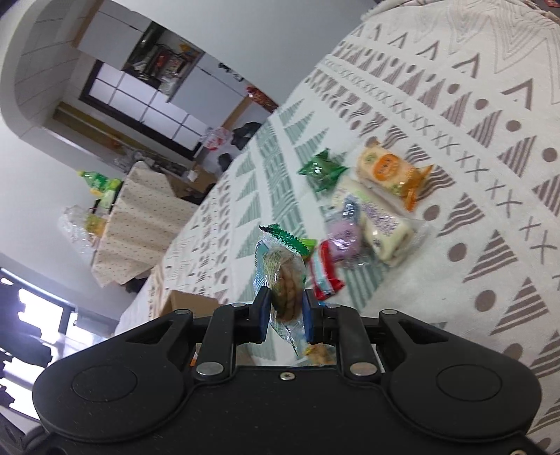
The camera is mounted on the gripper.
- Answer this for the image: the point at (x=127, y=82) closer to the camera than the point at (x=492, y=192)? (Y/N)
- N
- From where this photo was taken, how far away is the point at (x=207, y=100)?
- 2.3 metres
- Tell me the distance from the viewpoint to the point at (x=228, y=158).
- 2.0 metres
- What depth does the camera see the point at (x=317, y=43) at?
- 1.2 metres
